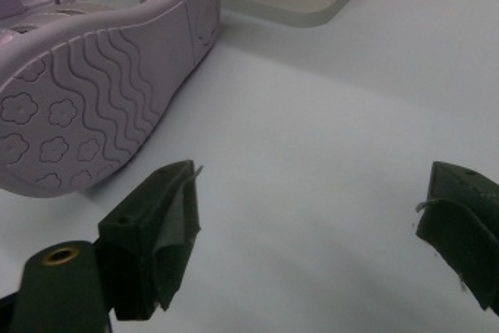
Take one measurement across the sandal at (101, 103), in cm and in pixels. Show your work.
Actual size ≈ 7.8 cm
Edges: (72, 3), (120, 168)
Apparent size = √((120 − 72)² + (168 − 3)²) = 172 px
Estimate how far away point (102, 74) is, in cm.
14.0
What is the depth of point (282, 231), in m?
0.15
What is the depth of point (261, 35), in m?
0.25
